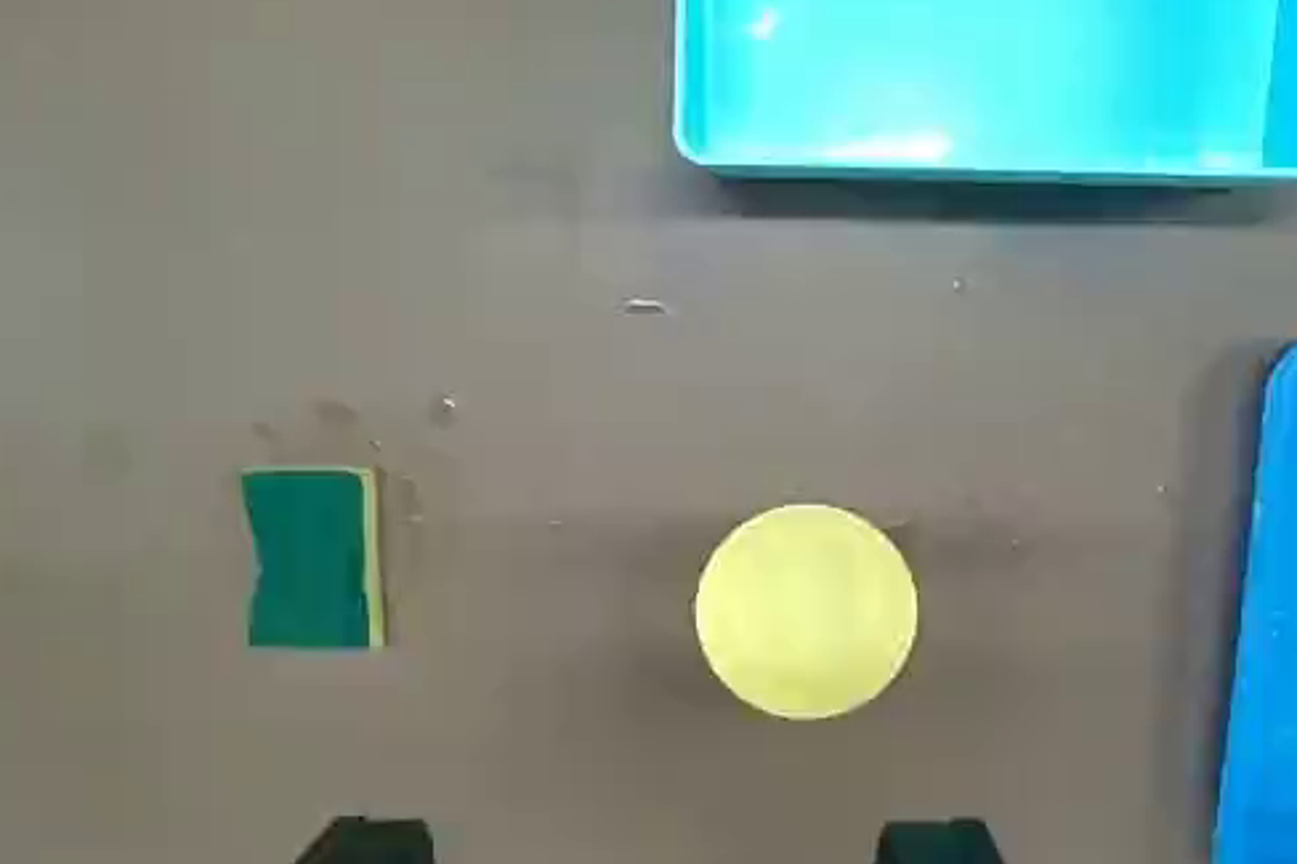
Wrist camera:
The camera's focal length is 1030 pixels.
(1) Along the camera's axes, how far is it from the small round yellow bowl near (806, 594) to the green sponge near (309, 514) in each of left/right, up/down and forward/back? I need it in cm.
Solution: 28.6 cm to the left, 4.3 cm up, 3.7 cm forward
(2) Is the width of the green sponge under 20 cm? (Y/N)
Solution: Y
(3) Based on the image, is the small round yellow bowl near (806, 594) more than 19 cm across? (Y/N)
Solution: N
